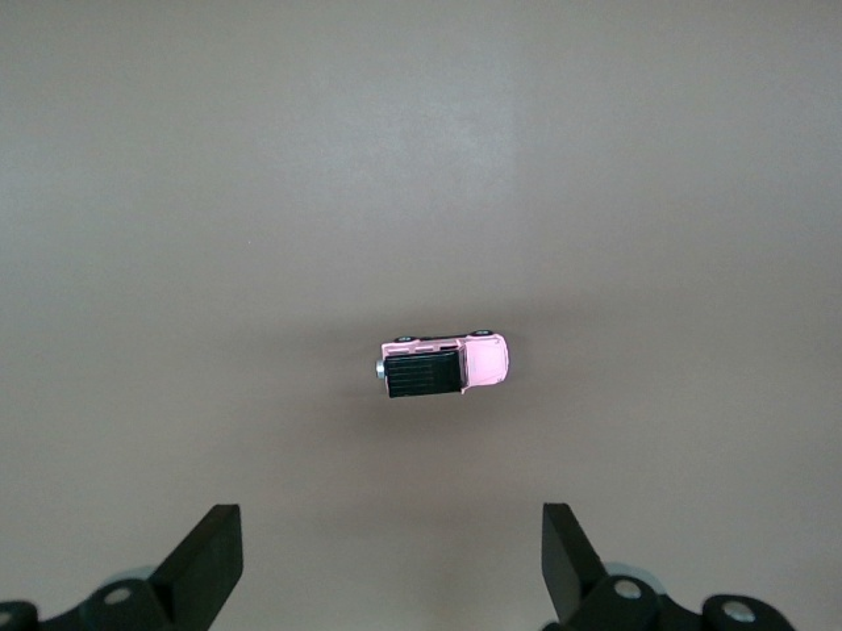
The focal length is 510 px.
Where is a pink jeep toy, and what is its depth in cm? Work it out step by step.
Pixel: (416, 367)
Edge pixels: (376, 369), (507, 358)
Size in the image = √((507 - 376)² + (369 - 358)²) = 131 px
Actual size ≈ 12.2 cm
Distance from the camera = focal length · actual size / size in the image = 510 · 12.2 / 131 = 47.5 cm
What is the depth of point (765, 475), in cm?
55.4
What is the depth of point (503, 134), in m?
0.486
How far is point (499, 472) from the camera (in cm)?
55.6
